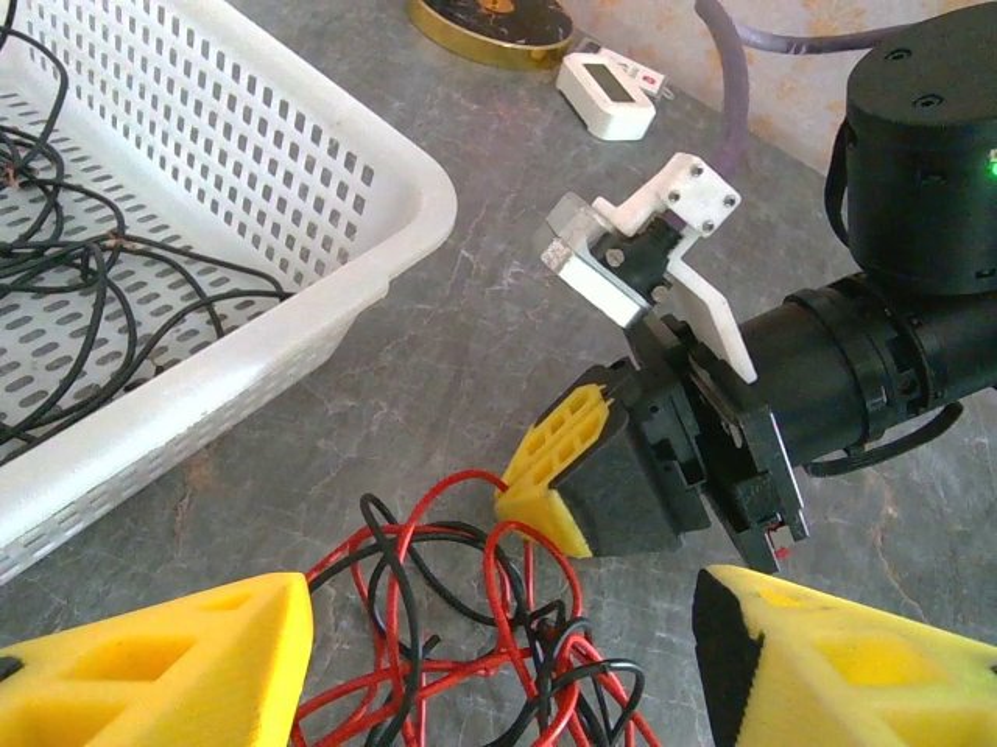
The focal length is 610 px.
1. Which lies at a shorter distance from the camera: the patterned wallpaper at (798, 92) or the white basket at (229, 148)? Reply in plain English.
Of the patterned wallpaper at (798, 92) and the white basket at (229, 148), the shallower in depth is the white basket.
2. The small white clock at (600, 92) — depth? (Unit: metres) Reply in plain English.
From where the picture was taken, the small white clock at (600, 92) is about 0.489 metres away.
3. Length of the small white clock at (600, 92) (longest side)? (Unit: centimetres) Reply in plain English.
Judging from the image, the small white clock at (600, 92) is about 9.4 centimetres long.
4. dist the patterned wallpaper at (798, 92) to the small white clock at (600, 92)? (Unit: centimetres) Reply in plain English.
The actual distance between the patterned wallpaper at (798, 92) and the small white clock at (600, 92) is close to 23.6 centimetres.
